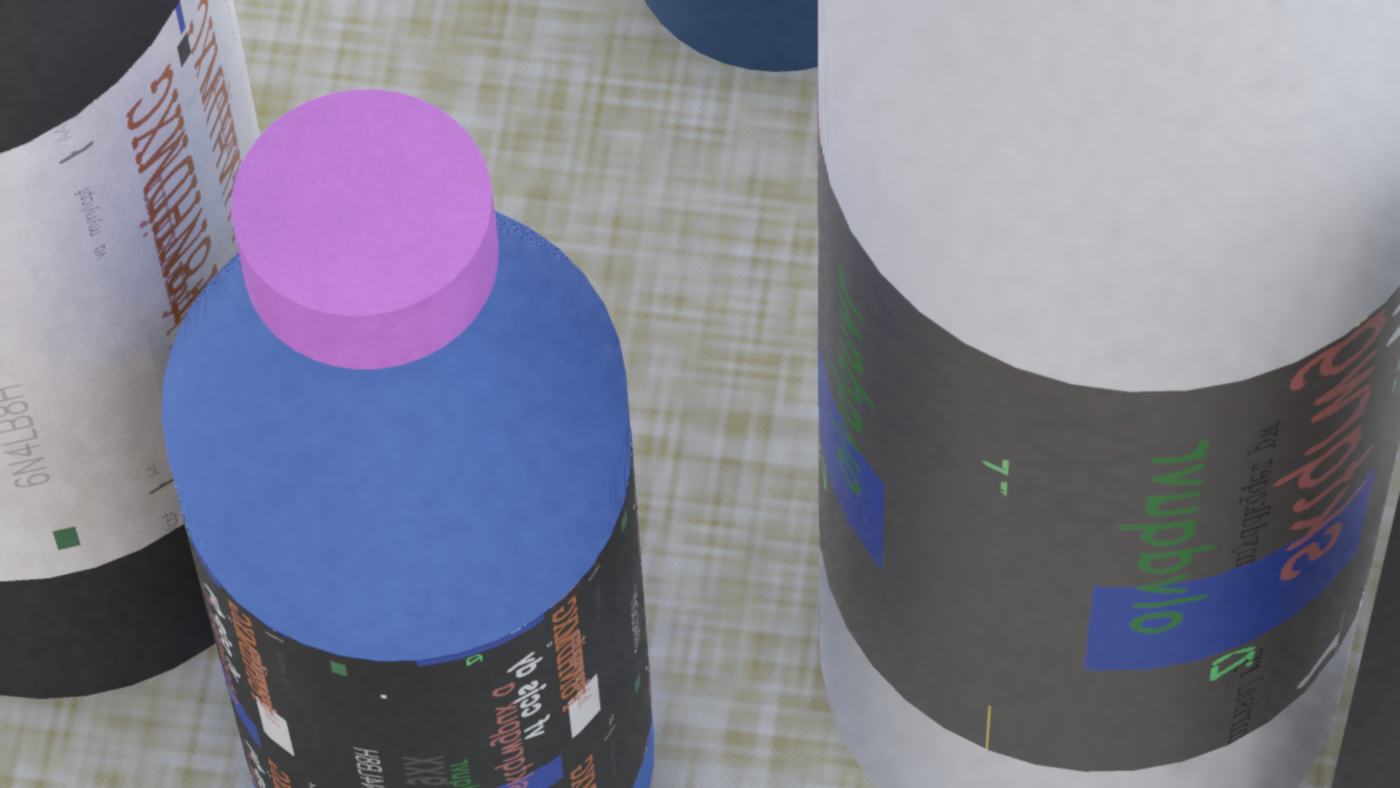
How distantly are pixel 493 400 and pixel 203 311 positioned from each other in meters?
0.043

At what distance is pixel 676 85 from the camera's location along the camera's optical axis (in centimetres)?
76.2

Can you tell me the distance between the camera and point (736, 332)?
741mm

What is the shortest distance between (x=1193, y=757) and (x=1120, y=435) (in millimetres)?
100

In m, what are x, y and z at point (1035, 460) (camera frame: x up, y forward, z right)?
(-0.008, 0.587, 0.040)

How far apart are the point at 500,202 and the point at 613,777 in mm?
112

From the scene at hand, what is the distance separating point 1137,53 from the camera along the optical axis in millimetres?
520

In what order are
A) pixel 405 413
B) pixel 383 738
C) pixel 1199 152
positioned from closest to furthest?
pixel 1199 152
pixel 405 413
pixel 383 738

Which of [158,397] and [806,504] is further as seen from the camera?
[806,504]

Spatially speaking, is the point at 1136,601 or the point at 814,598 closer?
the point at 1136,601

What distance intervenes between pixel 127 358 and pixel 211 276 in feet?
0.051

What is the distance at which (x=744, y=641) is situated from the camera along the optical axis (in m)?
0.718

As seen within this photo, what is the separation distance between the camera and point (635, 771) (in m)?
0.690

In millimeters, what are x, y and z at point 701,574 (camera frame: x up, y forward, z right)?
(-26, 723, 0)

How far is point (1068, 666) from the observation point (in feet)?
2.084

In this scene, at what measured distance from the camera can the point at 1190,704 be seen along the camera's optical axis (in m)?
0.647

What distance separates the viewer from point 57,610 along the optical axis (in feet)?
2.265
